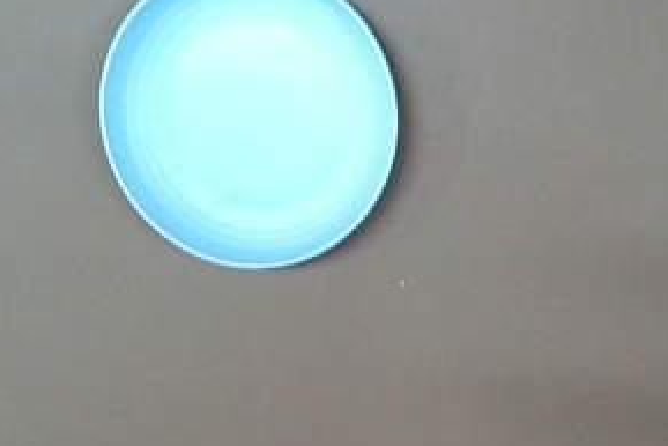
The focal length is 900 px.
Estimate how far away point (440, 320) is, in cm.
63.9
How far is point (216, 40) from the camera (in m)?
0.593
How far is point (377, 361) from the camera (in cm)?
64.9
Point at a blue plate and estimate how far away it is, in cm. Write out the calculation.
Pixel: (246, 82)
Endpoints: (102, 113), (396, 113)
Size in the image = 396 - 102 = 294 px
True size ≈ 19.6 cm
Distance from the camera = focal length × true size / size in the image = 900 × 19.6 / 294 = 60.0 cm
